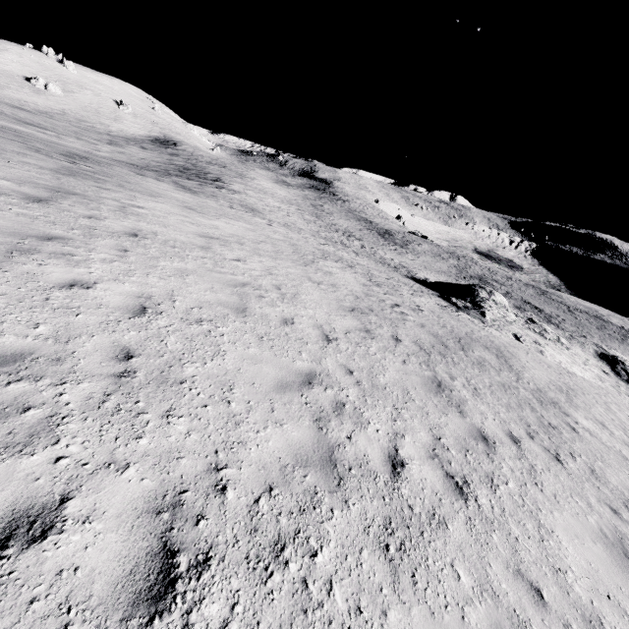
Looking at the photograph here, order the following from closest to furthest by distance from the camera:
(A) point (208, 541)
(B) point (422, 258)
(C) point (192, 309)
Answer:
(A) point (208, 541) → (C) point (192, 309) → (B) point (422, 258)

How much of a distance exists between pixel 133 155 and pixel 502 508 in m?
62.5

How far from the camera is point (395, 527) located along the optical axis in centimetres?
370

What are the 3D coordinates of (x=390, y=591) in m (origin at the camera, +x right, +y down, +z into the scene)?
(0.73, 2.66, 3.02)

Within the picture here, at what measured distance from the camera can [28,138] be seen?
16125mm

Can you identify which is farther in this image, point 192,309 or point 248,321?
point 248,321

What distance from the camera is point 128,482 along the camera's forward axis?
114 inches

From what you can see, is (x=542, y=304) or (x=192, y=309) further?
(x=542, y=304)

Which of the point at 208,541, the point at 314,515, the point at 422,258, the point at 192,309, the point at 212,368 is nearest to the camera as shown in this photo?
the point at 208,541

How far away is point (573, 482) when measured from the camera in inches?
258

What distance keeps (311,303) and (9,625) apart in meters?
8.46

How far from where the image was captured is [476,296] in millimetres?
28391

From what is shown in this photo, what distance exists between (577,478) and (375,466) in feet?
18.0

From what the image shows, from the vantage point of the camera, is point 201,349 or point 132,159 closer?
point 201,349

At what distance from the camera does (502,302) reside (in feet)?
95.9

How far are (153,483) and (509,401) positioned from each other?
9.78m

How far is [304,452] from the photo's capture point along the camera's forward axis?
4133 millimetres

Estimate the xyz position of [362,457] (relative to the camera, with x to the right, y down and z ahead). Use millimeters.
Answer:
(685, 2055, 4520)

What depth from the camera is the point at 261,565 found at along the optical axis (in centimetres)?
275

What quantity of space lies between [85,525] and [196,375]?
222 centimetres

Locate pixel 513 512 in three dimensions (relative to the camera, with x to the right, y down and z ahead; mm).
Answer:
(3065, 3050, 4844)

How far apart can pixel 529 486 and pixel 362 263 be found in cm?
2179

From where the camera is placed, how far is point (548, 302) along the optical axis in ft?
160
